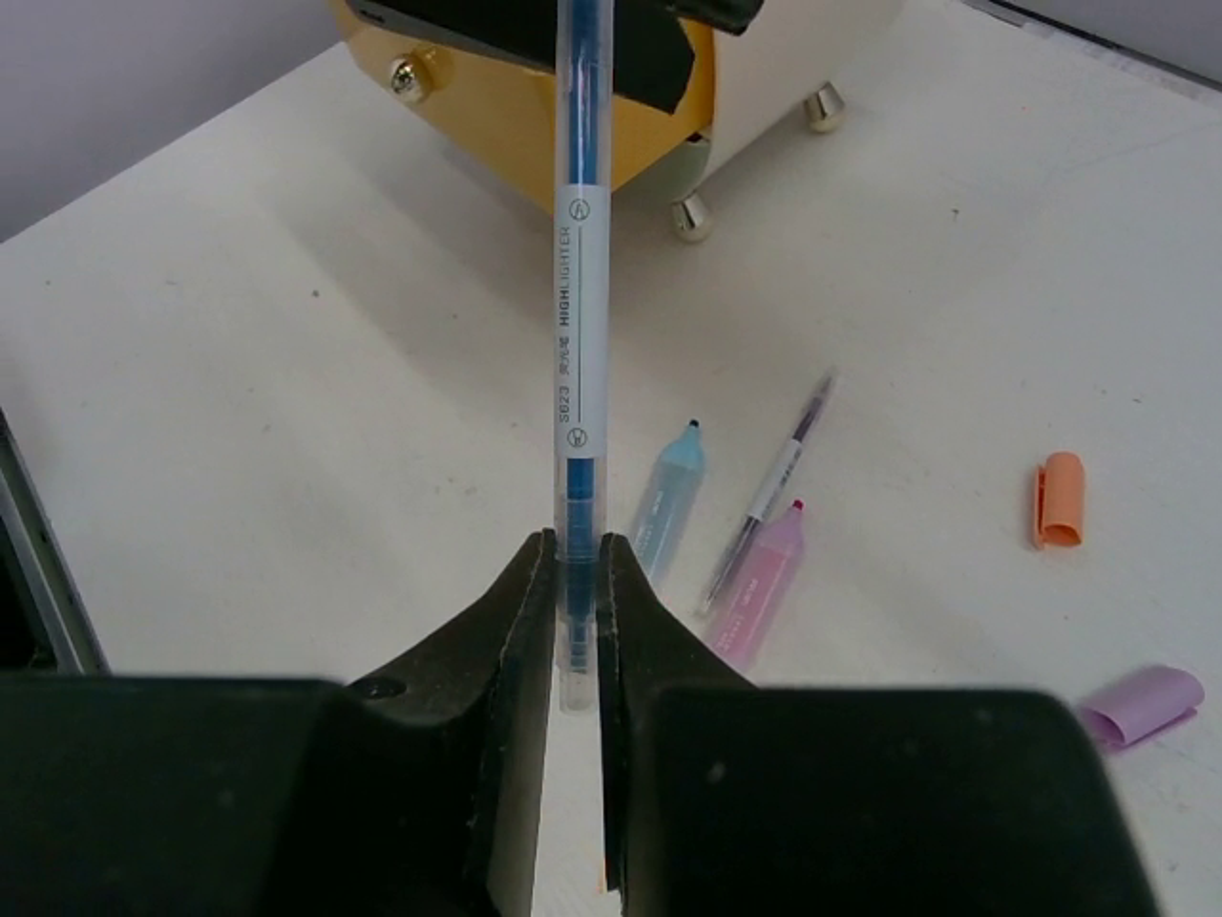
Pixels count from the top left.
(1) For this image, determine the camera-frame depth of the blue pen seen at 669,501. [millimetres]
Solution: 374 millimetres
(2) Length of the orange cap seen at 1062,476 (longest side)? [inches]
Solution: 1.7 inches
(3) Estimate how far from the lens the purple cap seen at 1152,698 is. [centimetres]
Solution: 29.0 centimetres
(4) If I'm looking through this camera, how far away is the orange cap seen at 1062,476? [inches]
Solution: 13.3 inches
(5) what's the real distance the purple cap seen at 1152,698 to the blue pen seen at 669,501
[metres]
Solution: 0.215 metres
